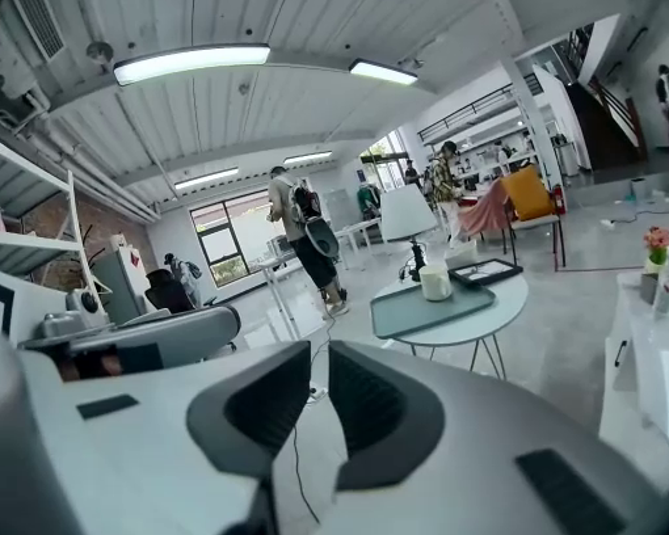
Can you estimate how far the spot at (217, 239) is from the spot at (315, 81)?
[1] 3.80 metres
[2] 1.85 metres
1
quick q: the spot at (492, 253) farther from cam than the cup at (434, 282)?
[1] Yes
[2] No
1
Determine whether the spot at (344, 177) is positioned farther from the camera than the spot at (340, 134).
[1] No
[2] Yes
2
I want to know how far the spot at (340, 134) is from the cup at (434, 282).
[1] 6.41 metres
[2] 9.36 metres
[3] 4.39 metres
3
